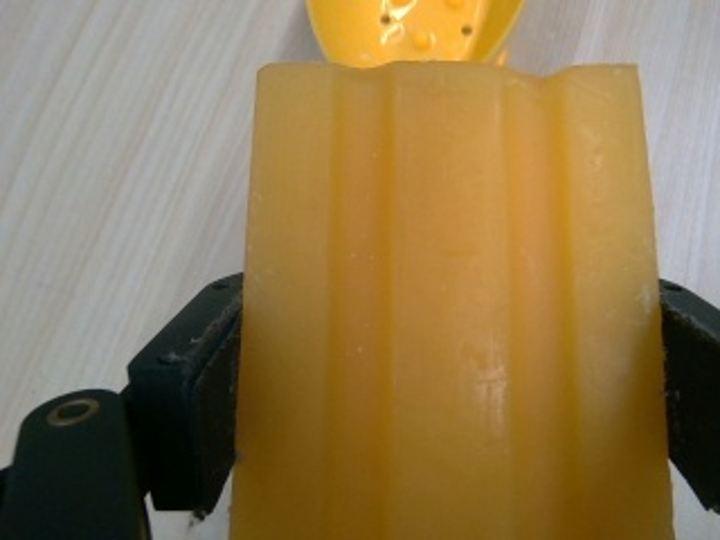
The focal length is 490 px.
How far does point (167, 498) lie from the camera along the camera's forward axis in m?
0.071

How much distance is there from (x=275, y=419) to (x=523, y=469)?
3.8 centimetres

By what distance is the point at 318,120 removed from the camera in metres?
0.080

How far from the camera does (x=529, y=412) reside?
72 mm

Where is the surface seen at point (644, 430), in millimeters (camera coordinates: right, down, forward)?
(43, 25, 71)

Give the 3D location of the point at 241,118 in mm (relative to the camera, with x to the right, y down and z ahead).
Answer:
(-51, -66, 218)

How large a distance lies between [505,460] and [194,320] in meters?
0.051

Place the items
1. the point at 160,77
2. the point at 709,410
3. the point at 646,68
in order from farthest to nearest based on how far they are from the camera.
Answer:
1. the point at 160,77
2. the point at 646,68
3. the point at 709,410

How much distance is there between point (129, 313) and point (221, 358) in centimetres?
15.4

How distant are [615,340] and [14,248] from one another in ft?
0.797

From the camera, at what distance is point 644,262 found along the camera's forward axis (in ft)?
0.242

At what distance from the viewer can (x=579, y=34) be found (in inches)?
7.87

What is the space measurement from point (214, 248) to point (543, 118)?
0.159 m

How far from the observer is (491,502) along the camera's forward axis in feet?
0.231

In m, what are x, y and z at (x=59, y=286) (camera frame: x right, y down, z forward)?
(-0.127, 0.007, 0.216)

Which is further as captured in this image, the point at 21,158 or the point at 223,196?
the point at 21,158

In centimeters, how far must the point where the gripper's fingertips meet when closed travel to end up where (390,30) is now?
12.9

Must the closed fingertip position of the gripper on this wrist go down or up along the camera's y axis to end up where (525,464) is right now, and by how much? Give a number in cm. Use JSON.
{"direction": "down", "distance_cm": 2.2}

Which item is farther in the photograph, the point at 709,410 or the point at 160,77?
the point at 160,77

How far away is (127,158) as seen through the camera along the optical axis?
8.78 inches

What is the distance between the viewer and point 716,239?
0.175 metres

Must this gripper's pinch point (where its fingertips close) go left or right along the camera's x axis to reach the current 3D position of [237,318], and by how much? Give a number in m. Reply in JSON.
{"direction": "left", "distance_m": 0.038}

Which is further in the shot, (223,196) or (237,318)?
(223,196)

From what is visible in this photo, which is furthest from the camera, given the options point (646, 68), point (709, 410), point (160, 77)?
point (160, 77)

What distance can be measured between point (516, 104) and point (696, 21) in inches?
7.06

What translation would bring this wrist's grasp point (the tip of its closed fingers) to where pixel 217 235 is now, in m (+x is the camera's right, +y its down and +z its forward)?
(-0.077, -0.022, 0.096)

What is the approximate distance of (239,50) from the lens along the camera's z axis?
224mm
